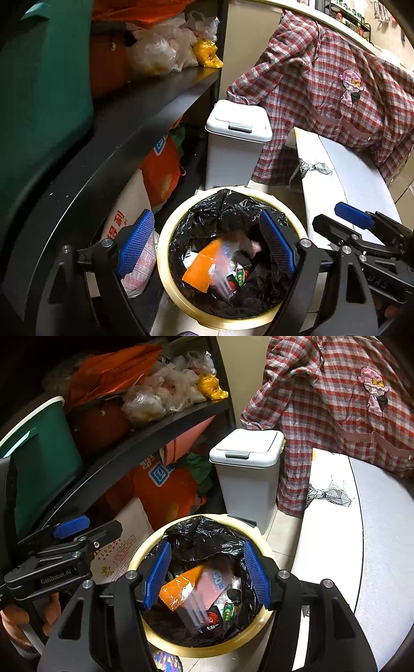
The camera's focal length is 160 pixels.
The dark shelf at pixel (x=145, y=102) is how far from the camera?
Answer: approx. 7.6 in
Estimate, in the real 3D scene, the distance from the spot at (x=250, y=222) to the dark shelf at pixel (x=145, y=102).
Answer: approx. 10.6 in
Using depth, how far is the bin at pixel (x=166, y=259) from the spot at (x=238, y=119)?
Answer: approx. 15.7 in
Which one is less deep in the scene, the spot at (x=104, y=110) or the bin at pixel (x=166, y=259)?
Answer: the spot at (x=104, y=110)
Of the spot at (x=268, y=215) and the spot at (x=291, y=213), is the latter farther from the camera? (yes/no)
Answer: yes
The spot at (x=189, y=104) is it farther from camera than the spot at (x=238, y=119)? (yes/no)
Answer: no
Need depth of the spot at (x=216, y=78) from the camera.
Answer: approx. 18.6 in
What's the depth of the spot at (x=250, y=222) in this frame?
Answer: approx. 11.2 in
